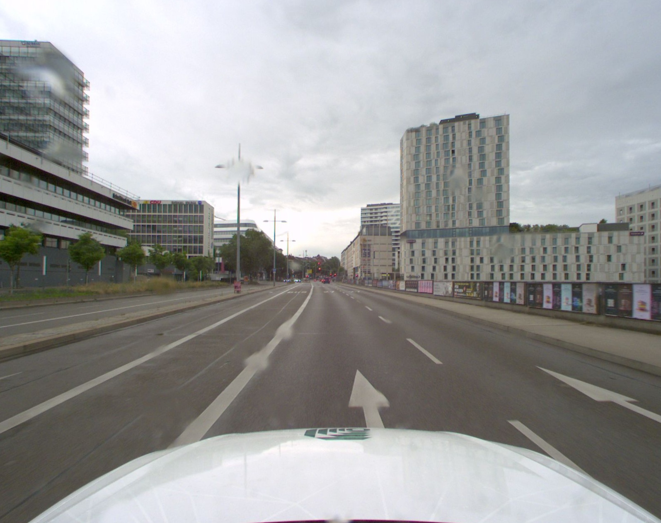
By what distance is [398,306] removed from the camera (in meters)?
20.9

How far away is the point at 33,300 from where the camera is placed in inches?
1043

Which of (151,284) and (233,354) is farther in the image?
(151,284)

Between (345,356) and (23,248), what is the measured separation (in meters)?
30.3

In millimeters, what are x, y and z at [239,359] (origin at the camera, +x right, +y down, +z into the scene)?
(-1742, 1847, 7617)

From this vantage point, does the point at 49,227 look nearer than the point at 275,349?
No

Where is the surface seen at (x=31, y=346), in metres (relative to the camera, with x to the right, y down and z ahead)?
(-6.78, 1.92, 9.09)

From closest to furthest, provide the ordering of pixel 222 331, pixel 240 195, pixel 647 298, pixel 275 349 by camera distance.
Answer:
pixel 275 349 < pixel 647 298 < pixel 222 331 < pixel 240 195

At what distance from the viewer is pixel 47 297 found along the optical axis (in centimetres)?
2837

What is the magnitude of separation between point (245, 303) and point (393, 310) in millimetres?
10320

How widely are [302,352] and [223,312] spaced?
36.9 ft

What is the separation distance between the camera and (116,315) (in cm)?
1603

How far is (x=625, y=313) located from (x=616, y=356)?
4.15m

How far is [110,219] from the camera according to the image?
74.2 meters

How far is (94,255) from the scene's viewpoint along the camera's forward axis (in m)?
37.7

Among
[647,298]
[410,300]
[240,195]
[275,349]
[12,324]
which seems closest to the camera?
[275,349]

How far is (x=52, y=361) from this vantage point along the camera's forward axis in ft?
25.1

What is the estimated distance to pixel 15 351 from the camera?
8.61 m

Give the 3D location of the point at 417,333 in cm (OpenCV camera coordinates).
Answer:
(236, 192, 1080)

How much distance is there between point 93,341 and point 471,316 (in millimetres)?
11995

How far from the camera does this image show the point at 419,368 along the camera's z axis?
264 inches

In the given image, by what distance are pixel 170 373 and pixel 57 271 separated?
68.7m

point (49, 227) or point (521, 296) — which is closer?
point (521, 296)
